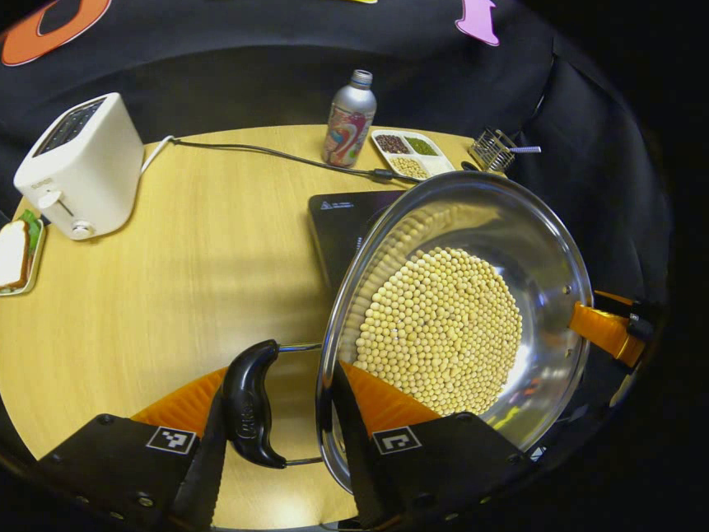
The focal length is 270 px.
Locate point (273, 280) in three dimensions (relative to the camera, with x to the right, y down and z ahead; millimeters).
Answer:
(-64, 13, 203)

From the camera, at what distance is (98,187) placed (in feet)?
0.446

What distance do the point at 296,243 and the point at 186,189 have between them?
13.2cm

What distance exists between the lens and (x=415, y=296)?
19.7 centimetres

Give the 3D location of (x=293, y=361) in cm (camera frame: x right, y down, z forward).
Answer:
(-4.2, 8.2, 18.2)

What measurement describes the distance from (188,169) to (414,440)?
0.313 metres

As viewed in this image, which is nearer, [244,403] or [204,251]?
[244,403]

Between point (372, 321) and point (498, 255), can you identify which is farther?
point (498, 255)

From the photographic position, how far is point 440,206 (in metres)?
0.171

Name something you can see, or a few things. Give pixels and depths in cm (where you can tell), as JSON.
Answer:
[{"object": "steel pot", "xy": [509, 222], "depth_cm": 19.9}, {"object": "black induction cooktop", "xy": [344, 229]}, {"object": "small plate", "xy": [32, 273]}, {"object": "white toaster", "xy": [83, 164]}, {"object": "wire holder", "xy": [493, 148]}, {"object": "round wooden table", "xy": [178, 270], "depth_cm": 17.9}]

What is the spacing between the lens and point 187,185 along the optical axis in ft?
0.706

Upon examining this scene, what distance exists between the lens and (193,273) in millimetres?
183

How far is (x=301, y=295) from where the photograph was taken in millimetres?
206

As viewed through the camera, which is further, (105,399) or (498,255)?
(498,255)

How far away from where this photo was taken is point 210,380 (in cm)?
10.7

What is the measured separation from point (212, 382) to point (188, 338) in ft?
0.251

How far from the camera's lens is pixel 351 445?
82 mm

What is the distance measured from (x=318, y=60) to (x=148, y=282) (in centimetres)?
37.2
